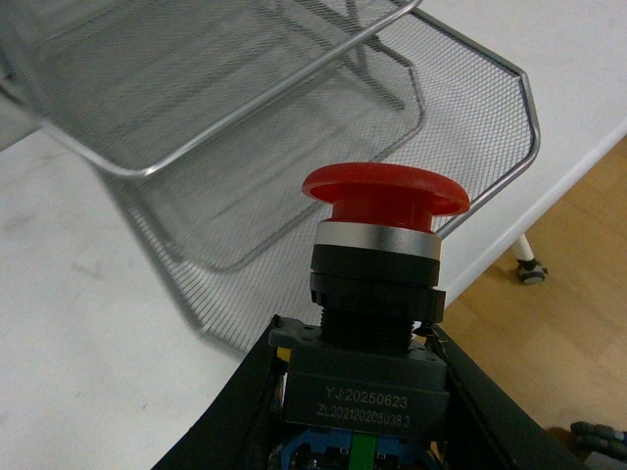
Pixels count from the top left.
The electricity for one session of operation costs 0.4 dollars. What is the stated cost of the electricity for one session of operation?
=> 0.4 dollars.
What depth would a depth sensor at the camera report for the point at column 161, row 392? Give it in centimetres.
=> Around 29.4 centimeters.
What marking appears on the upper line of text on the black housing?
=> The upper line of text reads "YJ:20250623".
camera to the point at column 623, row 324 distance pls
Give it in centimetres.
=> Around 94.5 centimeters.
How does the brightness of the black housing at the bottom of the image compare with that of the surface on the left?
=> The black housing appears considerably darker than the brightly lit surface on the left.
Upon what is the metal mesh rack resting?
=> On a white tabletop.
How far off is the button at pixel column 376, row 285 from whoever took this picture? Give it in centimetres.
=> Around 7.7 centimeters.
